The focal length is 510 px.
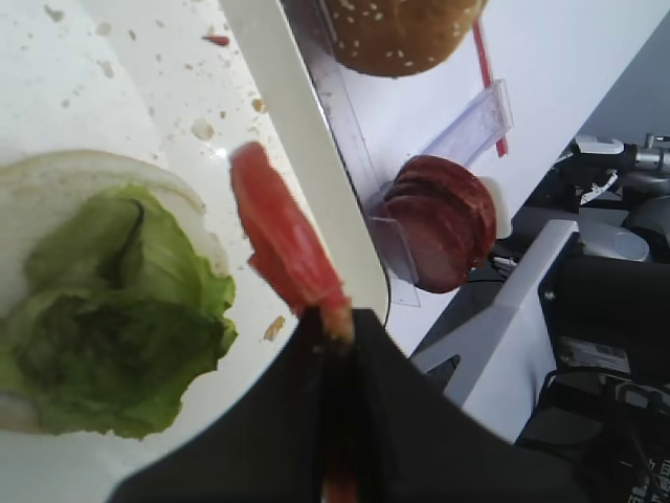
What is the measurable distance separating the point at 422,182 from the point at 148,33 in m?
0.138

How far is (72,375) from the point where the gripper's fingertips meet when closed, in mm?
74

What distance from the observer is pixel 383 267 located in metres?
0.253

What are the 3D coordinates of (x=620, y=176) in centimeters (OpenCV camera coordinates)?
(53.5, -9.6, 97.5)

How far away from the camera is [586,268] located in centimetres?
40.5

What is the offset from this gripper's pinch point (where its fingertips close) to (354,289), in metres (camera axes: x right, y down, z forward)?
(0.008, 0.004, 0.143)

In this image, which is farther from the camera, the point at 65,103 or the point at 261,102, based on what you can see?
the point at 261,102

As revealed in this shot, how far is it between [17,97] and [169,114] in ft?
0.159

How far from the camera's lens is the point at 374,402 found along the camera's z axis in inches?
3.06

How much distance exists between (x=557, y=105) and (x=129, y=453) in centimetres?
41.6

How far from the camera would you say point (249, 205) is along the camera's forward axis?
0.368 ft

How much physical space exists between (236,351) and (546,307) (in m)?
0.274

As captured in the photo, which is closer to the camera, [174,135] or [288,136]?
[174,135]

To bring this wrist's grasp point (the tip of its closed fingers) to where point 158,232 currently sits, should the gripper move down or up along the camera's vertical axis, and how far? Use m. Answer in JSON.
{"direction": "up", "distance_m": 0.026}

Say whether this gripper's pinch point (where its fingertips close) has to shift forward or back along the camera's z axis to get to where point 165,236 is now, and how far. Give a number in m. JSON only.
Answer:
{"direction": "forward", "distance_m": 0.042}

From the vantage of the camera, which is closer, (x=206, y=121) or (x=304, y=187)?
(x=206, y=121)

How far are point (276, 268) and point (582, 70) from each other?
46.6 centimetres

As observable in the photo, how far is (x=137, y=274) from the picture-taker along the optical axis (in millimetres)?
154

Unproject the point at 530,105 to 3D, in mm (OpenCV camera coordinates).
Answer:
(154, -97, 410)

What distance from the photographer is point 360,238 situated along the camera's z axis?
24.5 centimetres

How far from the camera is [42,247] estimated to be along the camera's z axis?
14.8cm

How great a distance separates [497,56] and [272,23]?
22.2 centimetres

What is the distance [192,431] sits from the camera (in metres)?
0.209

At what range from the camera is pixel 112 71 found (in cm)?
17.3

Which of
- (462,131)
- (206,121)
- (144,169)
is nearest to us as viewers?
(144,169)

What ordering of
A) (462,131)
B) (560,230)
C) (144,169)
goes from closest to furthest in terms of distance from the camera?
(144,169), (462,131), (560,230)

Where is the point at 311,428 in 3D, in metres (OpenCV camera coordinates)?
(-0.003, 0.028, 0.071)
